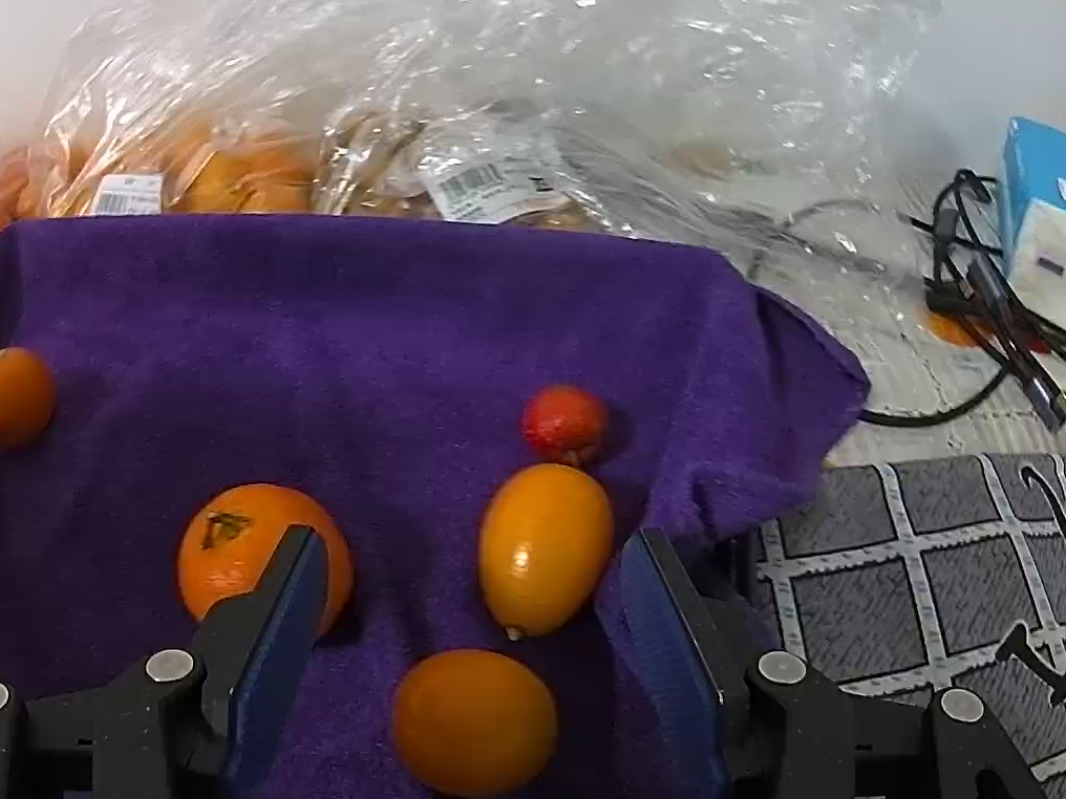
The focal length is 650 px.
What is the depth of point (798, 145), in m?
0.253
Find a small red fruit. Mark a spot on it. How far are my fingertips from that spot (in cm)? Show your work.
Where the fingertips would meet: pixel (478, 555), depth ≈ 12.9 cm
Small red fruit: pixel (562, 422), depth ≈ 17.4 cm
Forward = object depth − fingertip depth = 17.4 − 12.9 = 4.5 cm
Right of the fingertips ≈ 2.3 cm
Down from the fingertips ≈ -2.4 cm
Straight-line distance = √(forward² + right² + down²) = √(4.5² + 2.3² + (-2.4)²) = 5.6 cm
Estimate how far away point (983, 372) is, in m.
0.198
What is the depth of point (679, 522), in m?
0.132
